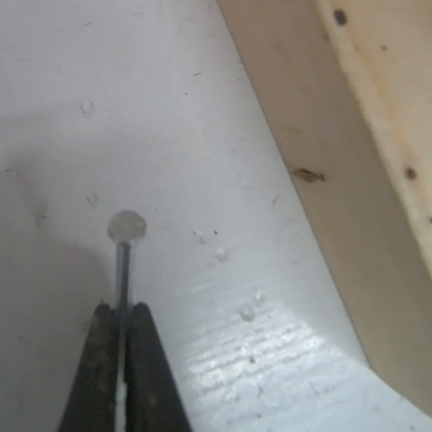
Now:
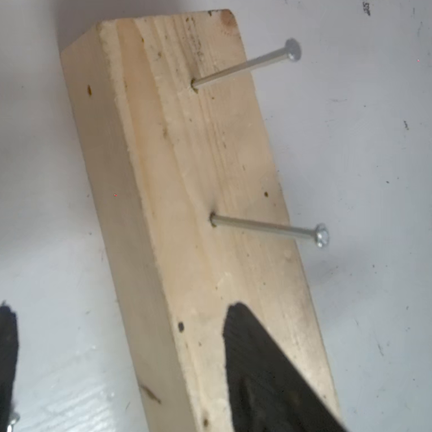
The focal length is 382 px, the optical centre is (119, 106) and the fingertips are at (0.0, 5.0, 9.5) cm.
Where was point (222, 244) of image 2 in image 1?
out of view
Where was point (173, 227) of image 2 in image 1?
out of view
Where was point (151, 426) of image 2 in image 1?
[314, 221]
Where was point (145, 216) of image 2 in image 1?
out of view
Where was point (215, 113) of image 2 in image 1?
out of view
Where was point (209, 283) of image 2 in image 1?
out of view
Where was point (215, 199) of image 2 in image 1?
out of view
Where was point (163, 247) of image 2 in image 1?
out of view
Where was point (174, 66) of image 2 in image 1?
out of view
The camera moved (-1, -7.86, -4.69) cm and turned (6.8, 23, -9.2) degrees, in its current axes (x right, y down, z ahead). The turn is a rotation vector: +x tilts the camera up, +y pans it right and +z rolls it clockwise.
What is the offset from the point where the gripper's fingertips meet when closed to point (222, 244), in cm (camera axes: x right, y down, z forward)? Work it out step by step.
Match in image 1: out of view, so can't triangulate
Depth by eye ≈ 15.7 cm
Right of the camera ≈ 4.3 cm
Down from the camera ≈ 5.3 cm
From the fingertips = (right, down, depth) - fingertips = (4.3, 5.3, 15.7) - (0.0, 5.0, 9.5) = (4.3, 0.3, 6.2) cm
Between the fingers? no
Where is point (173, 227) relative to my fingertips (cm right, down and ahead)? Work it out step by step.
Match in image 1: out of view, so can't triangulate
Depth by eye ≈ 14.7 cm
Right of the camera ≈ 2.1 cm
Down from the camera ≈ 4.4 cm
From the fingertips = (right, down, depth) - fingertips = (2.1, 4.4, 14.7) - (0.0, 5.0, 9.5) = (2.1, -0.6, 5.2) cm
Between the fingers? no
